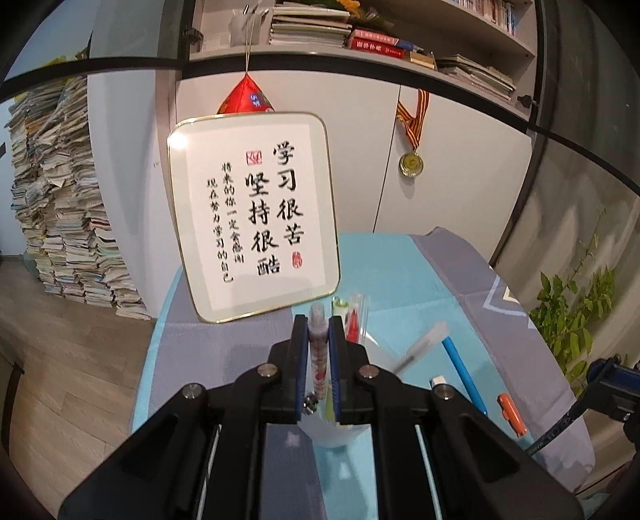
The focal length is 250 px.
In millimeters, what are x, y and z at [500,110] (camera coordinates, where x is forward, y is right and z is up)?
(480, 536, 452)

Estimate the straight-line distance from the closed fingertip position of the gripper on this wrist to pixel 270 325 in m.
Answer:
0.172

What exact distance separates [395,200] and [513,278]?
64.4 cm

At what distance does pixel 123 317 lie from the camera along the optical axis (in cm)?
79.5

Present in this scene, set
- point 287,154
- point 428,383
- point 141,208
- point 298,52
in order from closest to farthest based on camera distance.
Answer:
1. point 428,383
2. point 287,154
3. point 298,52
4. point 141,208

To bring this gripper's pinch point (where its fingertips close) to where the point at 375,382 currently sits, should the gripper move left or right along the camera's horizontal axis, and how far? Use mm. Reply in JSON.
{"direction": "right", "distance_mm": 18}

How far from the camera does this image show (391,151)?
1.784 feet

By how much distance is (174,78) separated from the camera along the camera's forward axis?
365 millimetres

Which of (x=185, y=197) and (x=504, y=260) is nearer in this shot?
(x=185, y=197)

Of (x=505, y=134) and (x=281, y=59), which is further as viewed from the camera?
(x=505, y=134)

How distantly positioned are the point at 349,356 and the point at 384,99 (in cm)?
57.0

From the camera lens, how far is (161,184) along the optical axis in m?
0.467

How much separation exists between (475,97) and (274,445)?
831 mm

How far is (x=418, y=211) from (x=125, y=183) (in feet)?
2.619

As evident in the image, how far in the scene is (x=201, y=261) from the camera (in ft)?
0.830

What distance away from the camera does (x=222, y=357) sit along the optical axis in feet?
0.787

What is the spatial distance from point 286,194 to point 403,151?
412 mm

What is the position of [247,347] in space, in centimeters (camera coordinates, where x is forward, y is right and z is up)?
(25.6, -8.4, -9.7)

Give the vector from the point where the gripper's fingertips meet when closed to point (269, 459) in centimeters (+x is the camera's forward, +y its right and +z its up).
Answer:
(3.1, -4.6, -14.2)

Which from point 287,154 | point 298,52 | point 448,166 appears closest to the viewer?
point 287,154

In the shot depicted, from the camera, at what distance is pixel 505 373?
23.5 centimetres

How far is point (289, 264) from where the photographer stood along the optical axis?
29.8 centimetres

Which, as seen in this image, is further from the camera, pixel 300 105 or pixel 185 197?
pixel 300 105

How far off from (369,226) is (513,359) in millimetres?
507

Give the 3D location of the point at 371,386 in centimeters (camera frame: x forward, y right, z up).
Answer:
(7.0, 1.6, -4.0)

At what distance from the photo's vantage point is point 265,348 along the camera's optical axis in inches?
10.17

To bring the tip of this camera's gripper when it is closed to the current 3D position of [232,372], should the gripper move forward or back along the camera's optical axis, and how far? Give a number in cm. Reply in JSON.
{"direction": "forward", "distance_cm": 9.8}
